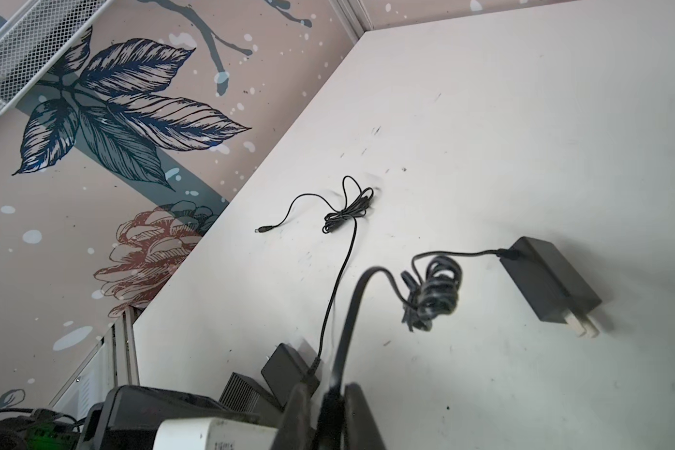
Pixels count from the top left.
<question>Project the fingertip-to-black adapter @ x=551, y=279 vector onto the approach axis: how long is it (mm)?</question>
<answer>Around 110 millimeters</answer>
<question>How far is the black plug @ x=327, y=429 from where the fingertips are (mm)?</question>
<answer>Around 12 millimeters</answer>
<question>sideways move needed to align with the black adapter @ x=551, y=279 (mm)?</question>
<answer>151 millimeters right</answer>
